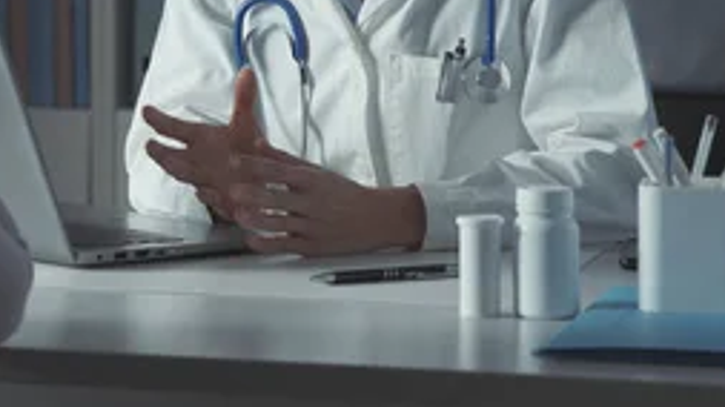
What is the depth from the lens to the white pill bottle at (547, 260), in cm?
194.2
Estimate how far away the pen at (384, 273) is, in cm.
215.2
